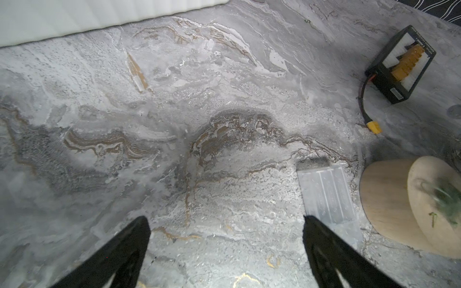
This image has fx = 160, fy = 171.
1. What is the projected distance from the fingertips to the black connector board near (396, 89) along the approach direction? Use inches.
Approximately 7 in.
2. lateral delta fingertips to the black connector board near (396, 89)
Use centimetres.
Right 26 cm.
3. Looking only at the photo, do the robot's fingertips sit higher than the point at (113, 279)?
Yes.
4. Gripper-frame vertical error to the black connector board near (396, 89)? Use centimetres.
Up 4 cm.
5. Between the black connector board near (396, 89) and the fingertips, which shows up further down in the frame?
The fingertips.
